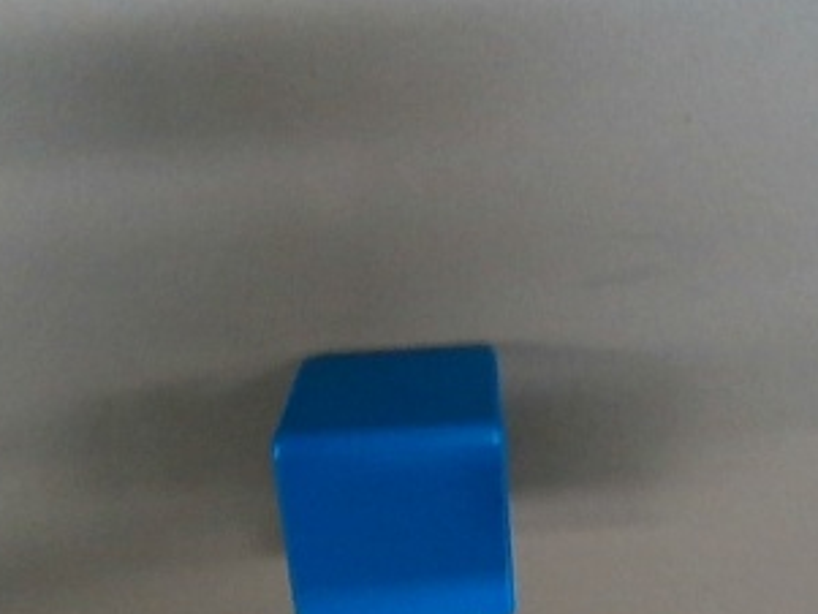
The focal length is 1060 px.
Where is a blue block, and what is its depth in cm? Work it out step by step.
Pixel: (398, 490)
Opposite edges: (279, 496), (509, 482)
Apparent span = √((509 - 279)² + (496 - 482)²) = 230 px
True span ≈ 4.9 cm
Distance from the camera = focal length · true span / apparent span = 1060 · 4.9 / 230 = 22.6 cm
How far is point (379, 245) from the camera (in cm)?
25.3
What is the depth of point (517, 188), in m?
0.25
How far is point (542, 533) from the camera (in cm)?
27.7
